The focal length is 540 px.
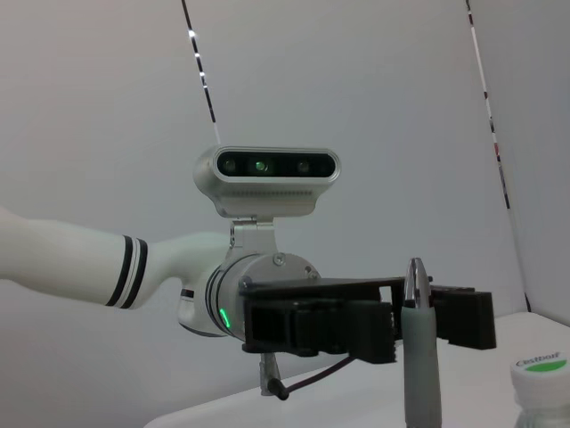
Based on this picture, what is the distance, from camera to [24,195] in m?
0.731

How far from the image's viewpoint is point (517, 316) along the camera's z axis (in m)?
0.816

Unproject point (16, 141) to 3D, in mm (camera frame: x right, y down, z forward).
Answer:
(-366, -99, 727)

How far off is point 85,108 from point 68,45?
0.086m

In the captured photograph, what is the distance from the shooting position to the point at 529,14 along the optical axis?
2.232 ft

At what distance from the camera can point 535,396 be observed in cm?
26.9

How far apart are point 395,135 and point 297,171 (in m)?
0.434

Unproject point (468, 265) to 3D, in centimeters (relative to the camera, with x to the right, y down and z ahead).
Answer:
(27.4, 7.7, 83.7)

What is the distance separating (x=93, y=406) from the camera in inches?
30.03

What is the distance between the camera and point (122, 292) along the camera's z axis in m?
0.488

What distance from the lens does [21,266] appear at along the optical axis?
45.4 centimetres

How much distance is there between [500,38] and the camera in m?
0.752

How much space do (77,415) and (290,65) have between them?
1.892 feet

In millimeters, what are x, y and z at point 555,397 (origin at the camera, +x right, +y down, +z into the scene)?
(128, 88, 265)

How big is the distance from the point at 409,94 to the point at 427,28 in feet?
0.322

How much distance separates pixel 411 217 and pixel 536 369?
0.557 meters

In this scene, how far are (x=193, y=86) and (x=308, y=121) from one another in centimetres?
17.1

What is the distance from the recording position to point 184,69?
0.758 m
